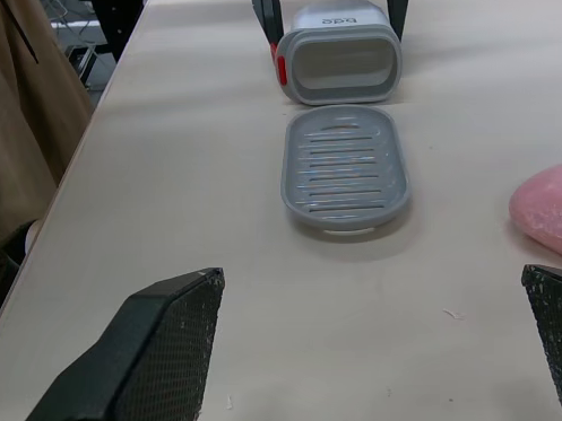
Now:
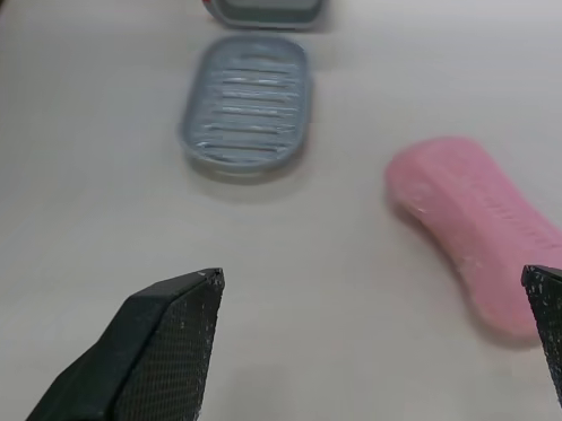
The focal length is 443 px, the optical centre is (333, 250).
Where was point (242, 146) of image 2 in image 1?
[347, 205]
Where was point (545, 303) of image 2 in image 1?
on the gripper
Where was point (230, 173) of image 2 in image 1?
[340, 232]
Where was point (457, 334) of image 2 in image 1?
out of view
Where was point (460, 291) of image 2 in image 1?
out of view
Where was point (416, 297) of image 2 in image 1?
out of view
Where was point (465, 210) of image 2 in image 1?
out of view
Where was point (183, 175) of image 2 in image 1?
[293, 239]
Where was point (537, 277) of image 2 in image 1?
on the gripper
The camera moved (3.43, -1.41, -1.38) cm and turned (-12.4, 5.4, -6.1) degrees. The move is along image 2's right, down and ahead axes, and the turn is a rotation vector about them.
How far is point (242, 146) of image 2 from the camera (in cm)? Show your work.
Match in image 1: (347, 205)
Lens distortion: small
With the camera's turn undone = (347, 205) rotated by (12.4, -5.4, 6.1) degrees = (315, 104)
Parallax in x = 315 - 242 = 73 px
Pixels from centre = 315 - 333 = -18 px
Depth = (focal length * move right - pixels from centre * move ahead) / parallax = (443 * 3.43 - (-18) * (-1.38)) / 73 = (1519.49 - 24.84) / 73 = 1494.65 / 73 = 20.5 cm
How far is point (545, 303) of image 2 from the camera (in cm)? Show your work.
Match in image 1: it moves with the camera, so can't triangulate
Estimated depth ~ 9.3 cm
